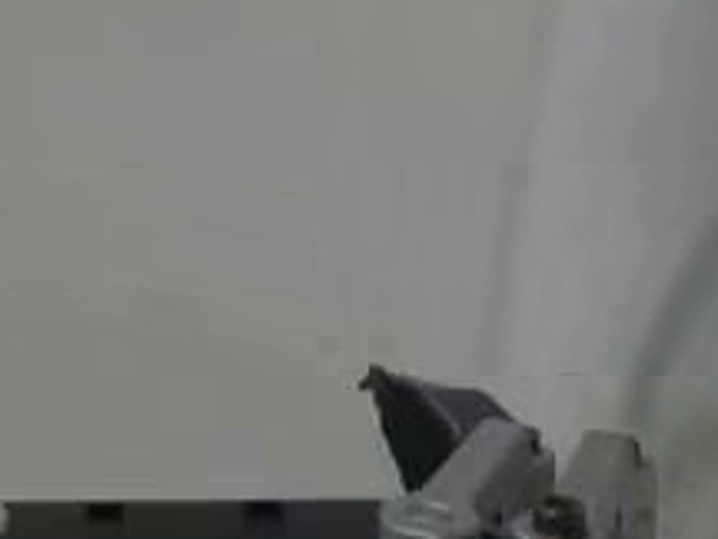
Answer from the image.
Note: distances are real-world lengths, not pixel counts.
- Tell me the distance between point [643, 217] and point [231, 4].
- 25.3 centimeters
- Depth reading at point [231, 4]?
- 60.9 centimeters
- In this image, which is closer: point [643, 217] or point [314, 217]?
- Point [643, 217]
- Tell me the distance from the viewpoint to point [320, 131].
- 62.5 centimeters
